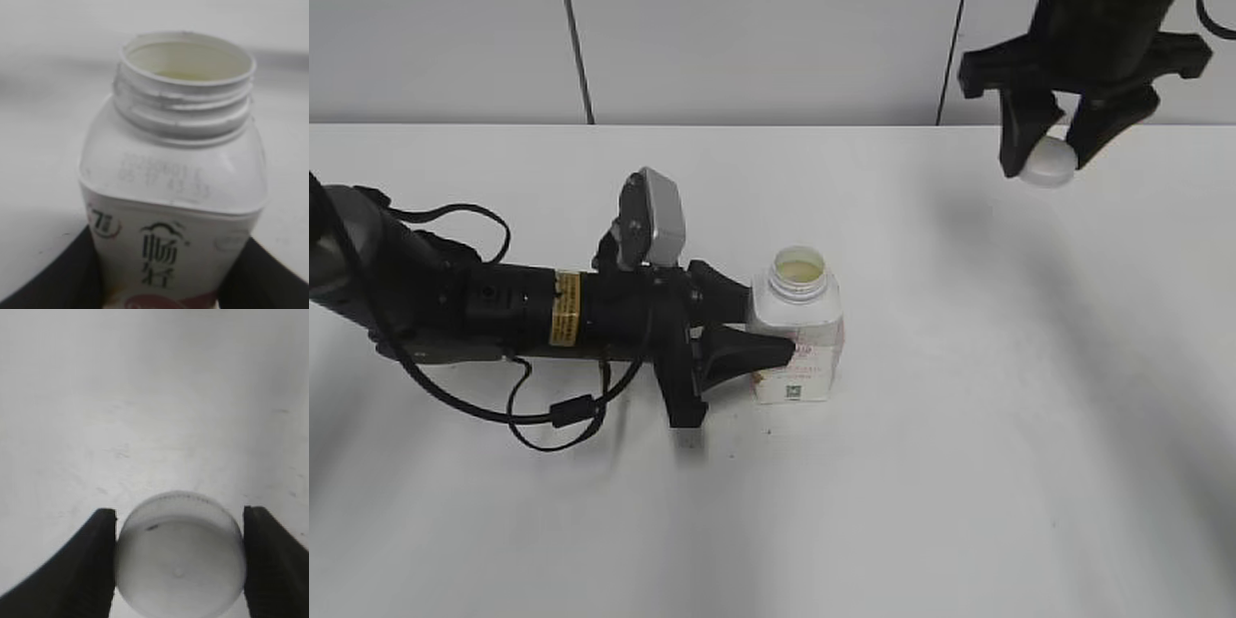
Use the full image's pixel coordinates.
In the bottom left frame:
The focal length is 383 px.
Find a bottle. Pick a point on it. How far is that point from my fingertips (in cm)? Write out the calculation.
Where the fingertips would meet: pixel (181, 536), depth ≈ 12.1 cm
Bottle: pixel (180, 568), depth ≈ 10.4 cm
Ahead = object depth − fingertip depth = 10.4 − 12.1 = -1.7 cm
Right of the fingertips ≈ 0.0 cm
Down from the fingertips ≈ 0.5 cm
Straight-line distance = √(ahead² + right² + down²) = √((-1.7)² + 0.0² + 0.5²) = 1.8 cm
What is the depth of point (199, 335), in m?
0.249
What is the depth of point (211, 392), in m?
0.258
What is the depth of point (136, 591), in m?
0.106
